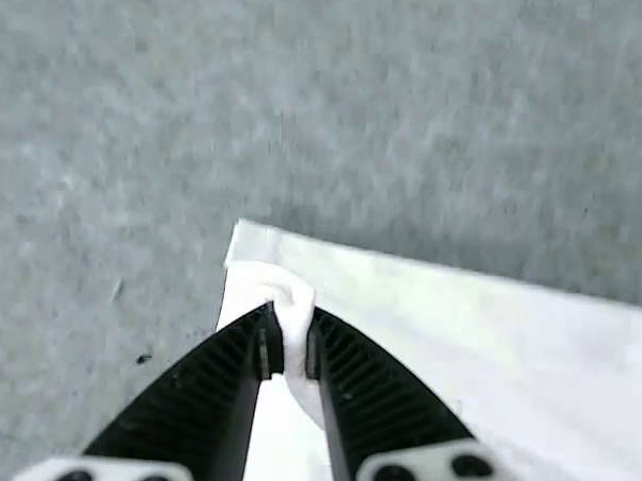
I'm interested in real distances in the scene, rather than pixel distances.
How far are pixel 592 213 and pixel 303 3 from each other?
0.535ft

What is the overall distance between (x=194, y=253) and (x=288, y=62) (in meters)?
0.098

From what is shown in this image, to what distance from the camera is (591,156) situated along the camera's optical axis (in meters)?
0.224

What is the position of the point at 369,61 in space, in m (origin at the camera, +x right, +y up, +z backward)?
(0.022, 0.084, -0.228)

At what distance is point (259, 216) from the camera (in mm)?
223

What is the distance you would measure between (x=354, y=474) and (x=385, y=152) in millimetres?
172

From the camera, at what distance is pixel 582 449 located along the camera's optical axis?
0.205m

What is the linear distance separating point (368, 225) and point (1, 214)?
0.548 feet

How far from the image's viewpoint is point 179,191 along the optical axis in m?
0.222

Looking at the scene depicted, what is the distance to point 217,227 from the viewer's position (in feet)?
0.728

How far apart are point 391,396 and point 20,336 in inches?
7.65

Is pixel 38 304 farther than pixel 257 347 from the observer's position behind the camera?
Yes

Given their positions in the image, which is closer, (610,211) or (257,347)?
(257,347)

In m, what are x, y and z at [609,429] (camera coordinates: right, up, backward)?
(0.121, -0.079, -0.208)

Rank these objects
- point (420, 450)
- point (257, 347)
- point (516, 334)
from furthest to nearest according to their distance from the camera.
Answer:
point (516, 334) > point (257, 347) > point (420, 450)

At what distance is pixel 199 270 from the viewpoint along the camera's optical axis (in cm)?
22.1

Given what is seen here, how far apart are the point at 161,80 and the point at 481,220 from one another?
161 millimetres

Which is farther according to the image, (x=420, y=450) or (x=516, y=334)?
(x=516, y=334)

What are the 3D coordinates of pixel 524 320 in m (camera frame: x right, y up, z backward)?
(0.087, -0.034, -0.212)

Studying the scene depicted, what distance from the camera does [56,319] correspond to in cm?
21.9

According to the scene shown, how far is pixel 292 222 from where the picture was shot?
0.733 feet

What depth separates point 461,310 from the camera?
0.701 ft

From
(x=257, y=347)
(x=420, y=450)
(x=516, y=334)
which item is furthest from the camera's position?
(x=516, y=334)
